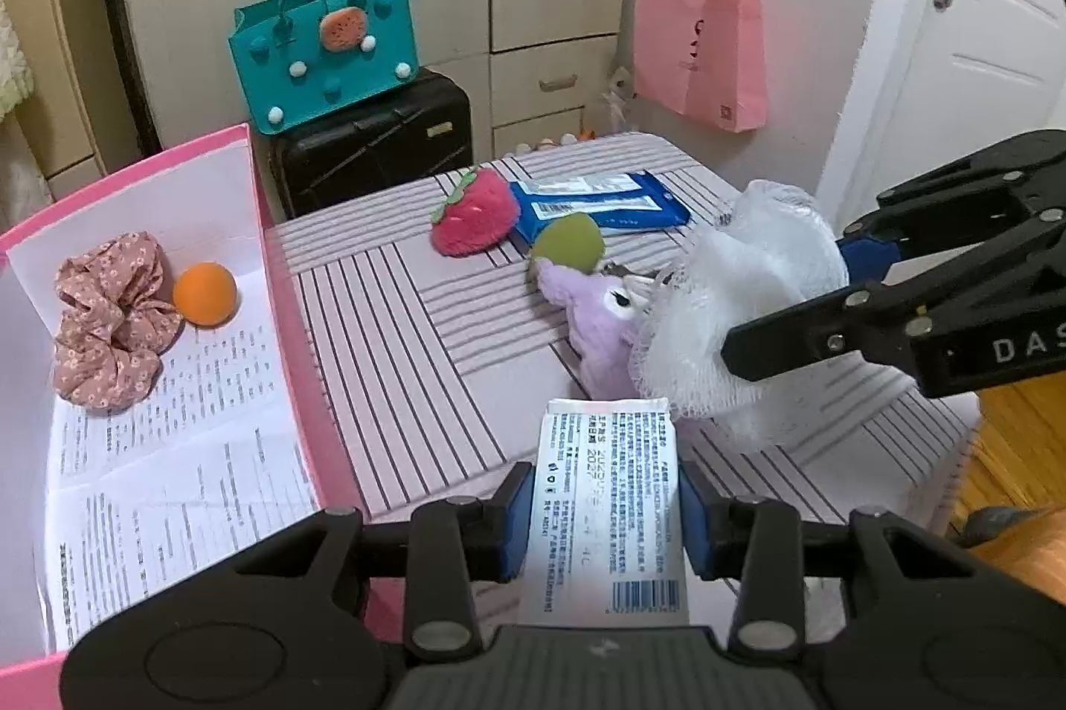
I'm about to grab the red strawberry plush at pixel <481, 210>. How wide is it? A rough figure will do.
About 6 centimeters

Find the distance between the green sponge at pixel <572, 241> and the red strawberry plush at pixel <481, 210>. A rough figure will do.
About 7 centimeters

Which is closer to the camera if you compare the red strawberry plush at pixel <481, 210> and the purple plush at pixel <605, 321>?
The purple plush

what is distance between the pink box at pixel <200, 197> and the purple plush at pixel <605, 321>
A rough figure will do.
About 27 centimeters

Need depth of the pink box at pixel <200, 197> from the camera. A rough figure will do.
About 27 centimeters

